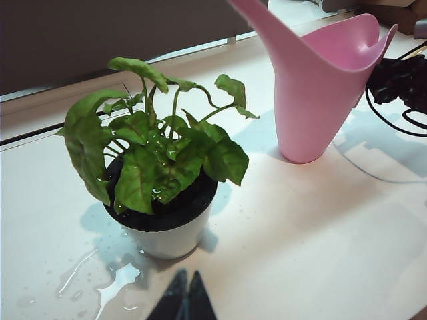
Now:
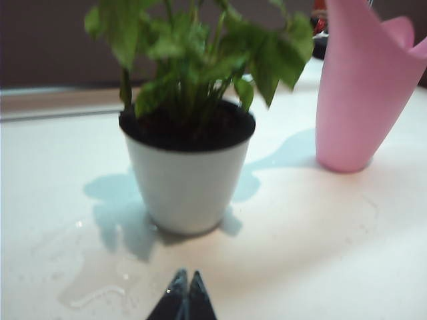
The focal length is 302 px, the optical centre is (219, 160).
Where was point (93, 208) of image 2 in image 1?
[93, 242]
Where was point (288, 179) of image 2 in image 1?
[255, 180]
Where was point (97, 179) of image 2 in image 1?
[89, 210]
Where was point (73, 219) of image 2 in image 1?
[79, 257]
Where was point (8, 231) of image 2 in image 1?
[30, 278]
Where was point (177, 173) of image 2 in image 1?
[159, 237]
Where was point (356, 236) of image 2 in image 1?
[309, 234]
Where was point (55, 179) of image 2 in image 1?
[52, 215]
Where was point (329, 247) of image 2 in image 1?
[287, 248]
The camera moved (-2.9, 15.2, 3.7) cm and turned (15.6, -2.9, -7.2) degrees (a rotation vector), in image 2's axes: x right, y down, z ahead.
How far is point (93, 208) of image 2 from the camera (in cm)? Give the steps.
Match in image 1: (93, 242)
Lens distortion: small
Corrected for the turn = (93, 242) rotated by (-15.6, 2.9, 7.2) degrees = (82, 319)
Parallax in y = 319 − 208 = 111 px
Pixels from centre = 319 − 160 = 159 px
Depth = (focal length × move down − pixels from centre × move ahead) / parallax = (302 × 15.2 − 159 × 3.7) / 111 = (4590.4 − 588.3) / 111 = 4002.1 / 111 = 36.1 cm
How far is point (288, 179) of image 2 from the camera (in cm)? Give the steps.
Match in image 1: (255, 180)
Lens distortion: small
Corrected for the turn = (255, 180) rotated by (-15.6, 2.9, 7.2) degrees = (265, 272)
Parallax in y = 272 − 179 = 93 px
Pixels from centre = 272 − 160 = 112 px
Depth = (focal length × move down − pixels from centre × move ahead) / parallax = (302 × 15.2 − 112 × 3.7) / 93 = (4590.4 − 414.4) / 93 = 4176 / 93 = 44.9 cm
